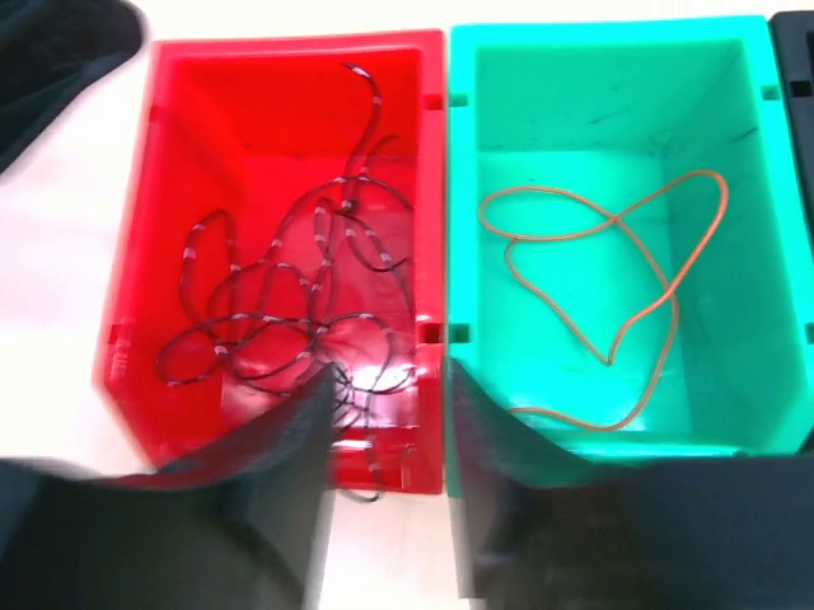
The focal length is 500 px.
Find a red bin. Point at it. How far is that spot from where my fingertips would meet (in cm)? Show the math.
Where the fingertips would meet: pixel (391, 373), depth ≈ 14.9 cm
Red bin: pixel (289, 172), depth ≈ 26.8 cm
Ahead = object depth − fingertip depth = 26.8 − 14.9 = 11.9 cm
Right of the fingertips ≈ -5.9 cm
Down from the fingertips ≈ -9.2 cm
Total distance = √(ahead² + right² + down²) = √(11.9² + (-5.9)² + (-9.2)²) = 16.2 cm
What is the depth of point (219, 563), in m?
0.06
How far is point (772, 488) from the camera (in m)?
0.03
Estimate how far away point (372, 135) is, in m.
0.25
